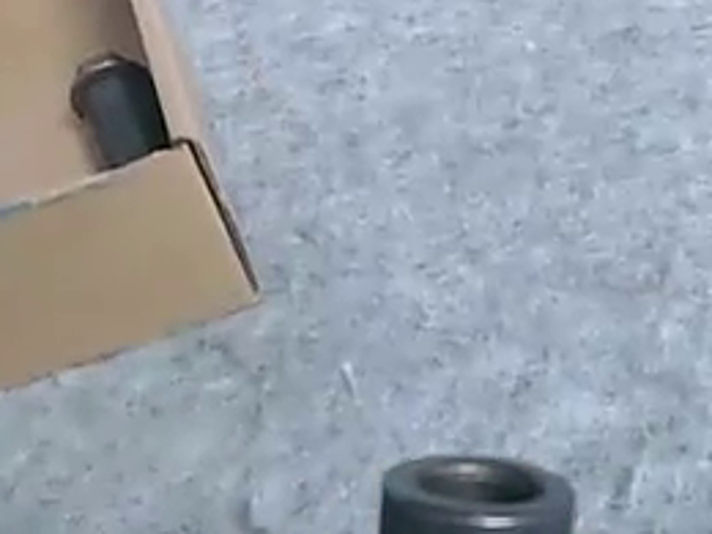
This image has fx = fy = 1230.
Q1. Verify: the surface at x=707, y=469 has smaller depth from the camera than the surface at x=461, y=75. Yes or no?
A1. yes

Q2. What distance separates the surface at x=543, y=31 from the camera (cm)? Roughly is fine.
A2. 32 cm

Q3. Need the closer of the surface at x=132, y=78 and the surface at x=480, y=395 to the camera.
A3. the surface at x=480, y=395

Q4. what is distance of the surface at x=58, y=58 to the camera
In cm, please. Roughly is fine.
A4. 35 cm

